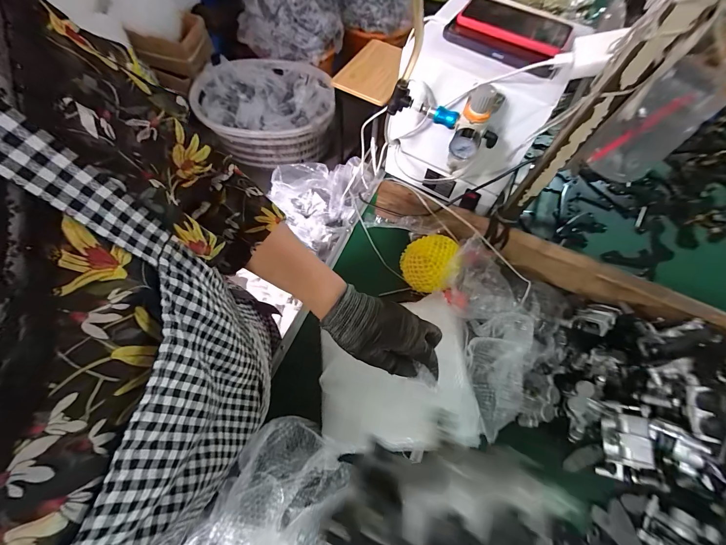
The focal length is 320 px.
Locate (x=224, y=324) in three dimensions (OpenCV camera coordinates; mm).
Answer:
(-116, 43, 269)

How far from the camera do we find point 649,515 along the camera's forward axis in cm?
45.6

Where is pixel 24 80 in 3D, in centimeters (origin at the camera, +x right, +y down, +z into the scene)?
(-16.0, -9.1, 15.2)

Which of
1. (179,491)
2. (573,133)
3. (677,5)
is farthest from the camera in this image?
(573,133)

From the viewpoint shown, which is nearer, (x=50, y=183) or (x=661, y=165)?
(x=50, y=183)

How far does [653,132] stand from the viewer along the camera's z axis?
1.169 ft

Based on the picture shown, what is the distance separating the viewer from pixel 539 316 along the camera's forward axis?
561mm

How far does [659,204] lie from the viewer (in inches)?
28.40

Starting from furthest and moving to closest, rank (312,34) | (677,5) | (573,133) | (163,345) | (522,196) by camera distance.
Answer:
(312,34) > (522,196) > (573,133) > (677,5) > (163,345)

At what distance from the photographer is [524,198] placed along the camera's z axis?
512mm

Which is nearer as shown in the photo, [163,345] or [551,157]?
[163,345]

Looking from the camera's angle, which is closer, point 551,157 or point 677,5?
point 677,5

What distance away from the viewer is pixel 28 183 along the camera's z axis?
0.486 feet

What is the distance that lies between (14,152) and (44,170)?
0.037 ft

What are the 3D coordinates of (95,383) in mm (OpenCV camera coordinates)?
(-142, 59, 171)

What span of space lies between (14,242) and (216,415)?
0.646 ft

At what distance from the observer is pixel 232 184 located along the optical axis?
322mm

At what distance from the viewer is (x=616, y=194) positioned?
0.72 m

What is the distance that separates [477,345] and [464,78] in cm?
39.2

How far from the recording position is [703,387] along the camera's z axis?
0.45 m

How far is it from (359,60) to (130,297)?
4.525ft

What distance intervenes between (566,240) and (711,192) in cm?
40.8

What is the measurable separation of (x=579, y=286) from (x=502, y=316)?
207mm
